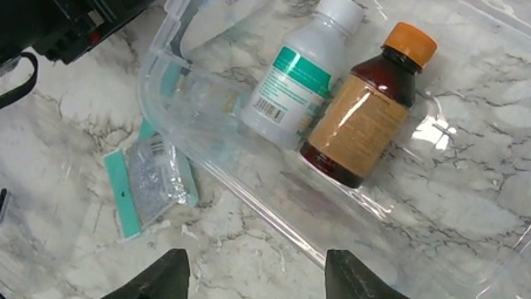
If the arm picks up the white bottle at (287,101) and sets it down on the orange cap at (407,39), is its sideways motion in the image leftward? No.
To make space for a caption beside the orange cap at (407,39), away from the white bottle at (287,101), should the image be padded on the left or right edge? Right.
